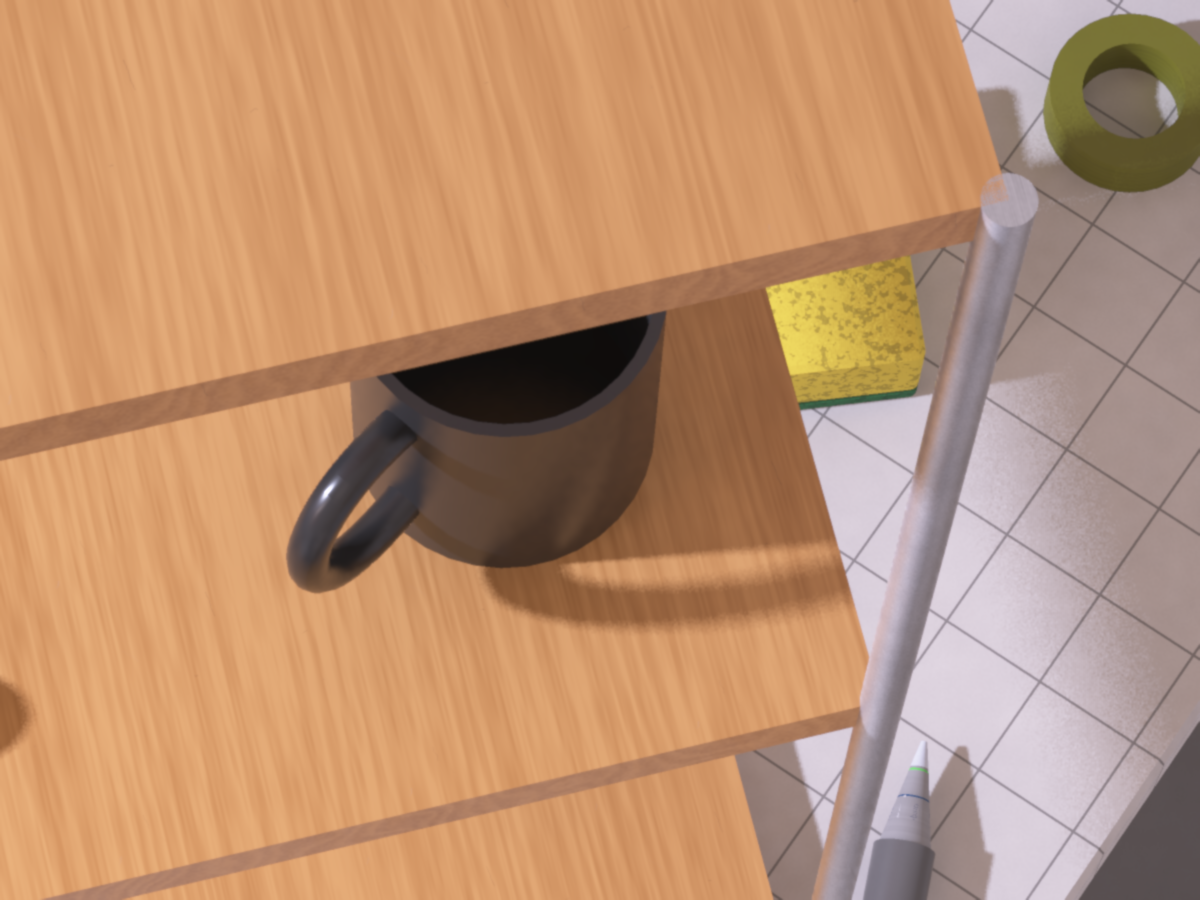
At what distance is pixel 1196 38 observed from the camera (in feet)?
5.381

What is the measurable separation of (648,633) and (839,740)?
13.35 inches

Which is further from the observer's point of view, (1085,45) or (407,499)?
(1085,45)

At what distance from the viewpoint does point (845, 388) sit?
5.187 feet

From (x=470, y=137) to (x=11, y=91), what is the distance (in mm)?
83

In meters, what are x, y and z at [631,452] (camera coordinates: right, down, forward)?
(0.007, 0.001, 1.202)

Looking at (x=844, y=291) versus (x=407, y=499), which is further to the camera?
(x=844, y=291)

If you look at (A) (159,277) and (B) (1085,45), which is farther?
(B) (1085,45)

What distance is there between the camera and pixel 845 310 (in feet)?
5.146

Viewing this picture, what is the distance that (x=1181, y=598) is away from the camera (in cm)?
157.8

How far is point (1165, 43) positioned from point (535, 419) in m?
0.438

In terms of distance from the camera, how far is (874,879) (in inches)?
60.23

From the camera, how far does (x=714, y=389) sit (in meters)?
1.250

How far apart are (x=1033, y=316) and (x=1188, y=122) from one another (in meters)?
0.077

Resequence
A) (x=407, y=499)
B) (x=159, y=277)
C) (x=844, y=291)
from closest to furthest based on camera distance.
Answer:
(x=159, y=277) < (x=407, y=499) < (x=844, y=291)

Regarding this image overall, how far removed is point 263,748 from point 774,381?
15.2 cm

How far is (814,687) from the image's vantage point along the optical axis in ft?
4.021

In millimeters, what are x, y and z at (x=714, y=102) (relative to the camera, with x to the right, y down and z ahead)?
(21, -63, 939)

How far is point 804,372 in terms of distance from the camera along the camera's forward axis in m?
1.563

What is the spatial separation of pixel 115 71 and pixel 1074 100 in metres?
0.713

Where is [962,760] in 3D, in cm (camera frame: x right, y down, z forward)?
(10.8, 9.3, 155.9)

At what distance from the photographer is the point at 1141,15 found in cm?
162.1

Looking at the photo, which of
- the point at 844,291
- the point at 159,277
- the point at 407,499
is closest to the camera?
the point at 159,277
